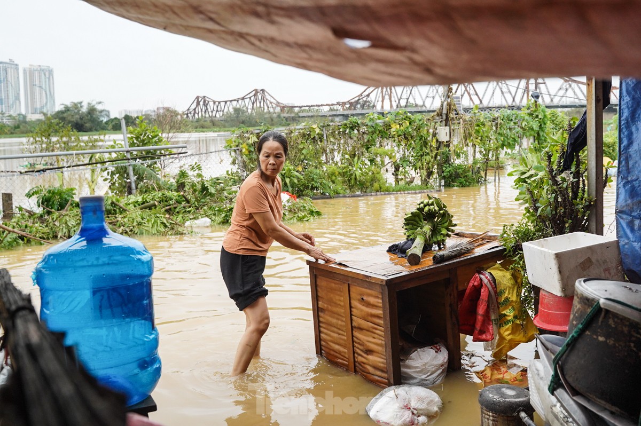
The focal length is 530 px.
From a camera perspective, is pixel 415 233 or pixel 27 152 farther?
pixel 27 152

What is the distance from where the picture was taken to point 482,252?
427 centimetres

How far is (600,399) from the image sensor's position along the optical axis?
210 cm

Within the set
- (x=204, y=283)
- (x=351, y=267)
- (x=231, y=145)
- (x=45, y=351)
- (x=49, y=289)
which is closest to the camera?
(x=45, y=351)

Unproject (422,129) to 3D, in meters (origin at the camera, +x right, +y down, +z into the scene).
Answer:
(3.04, -2.49, 15.91)

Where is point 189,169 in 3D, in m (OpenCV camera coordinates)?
(-3.30, -1.10, 13.50)

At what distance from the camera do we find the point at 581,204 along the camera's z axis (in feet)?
13.8

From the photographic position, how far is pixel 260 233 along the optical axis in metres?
4.23

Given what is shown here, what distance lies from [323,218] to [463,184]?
250 inches

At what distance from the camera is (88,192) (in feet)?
43.2

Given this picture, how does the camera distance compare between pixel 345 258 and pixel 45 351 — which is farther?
pixel 345 258

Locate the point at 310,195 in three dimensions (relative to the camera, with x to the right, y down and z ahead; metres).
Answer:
(-0.27, -0.49, 14.78)

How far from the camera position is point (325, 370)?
169 inches

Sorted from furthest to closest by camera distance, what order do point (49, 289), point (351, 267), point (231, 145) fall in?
point (231, 145) > point (351, 267) > point (49, 289)

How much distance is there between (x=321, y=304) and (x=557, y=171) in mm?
2197

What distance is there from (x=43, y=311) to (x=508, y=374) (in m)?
3.21

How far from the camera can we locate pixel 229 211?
11492mm

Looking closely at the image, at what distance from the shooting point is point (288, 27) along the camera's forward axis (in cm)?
44

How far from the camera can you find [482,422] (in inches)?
122

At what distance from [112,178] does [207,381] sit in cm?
1039

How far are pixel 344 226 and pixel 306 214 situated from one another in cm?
130

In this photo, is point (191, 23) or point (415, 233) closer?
point (191, 23)

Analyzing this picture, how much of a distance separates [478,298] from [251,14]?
4000mm
